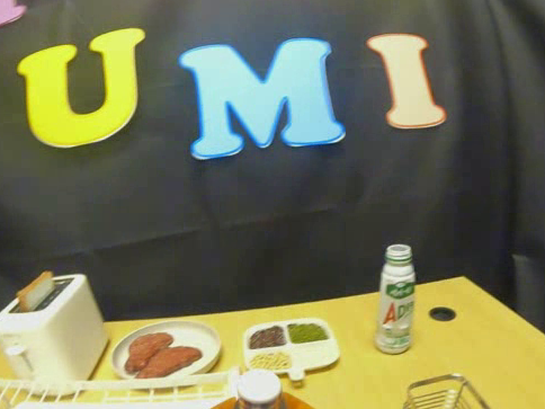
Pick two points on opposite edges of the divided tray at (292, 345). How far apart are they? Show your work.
True span ≈ 15.2 cm
Opposite edges: (243, 356), (337, 344)
Span in pixels = sqrt((337 - 243)^2 + (356 - 344)^2) = 95 px
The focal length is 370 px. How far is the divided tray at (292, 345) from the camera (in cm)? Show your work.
Distance from the camera = focal length * true span / span in pixels = 370 * 15.2 / 95 = 59.2 cm
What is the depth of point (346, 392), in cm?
47.3
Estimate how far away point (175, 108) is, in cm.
72.9
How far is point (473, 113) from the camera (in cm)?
83.0
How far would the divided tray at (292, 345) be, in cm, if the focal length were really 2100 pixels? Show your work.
Distance from the camera = focal length * true span / span in pixels = 2100 * 15.2 / 95 = 336.0 cm
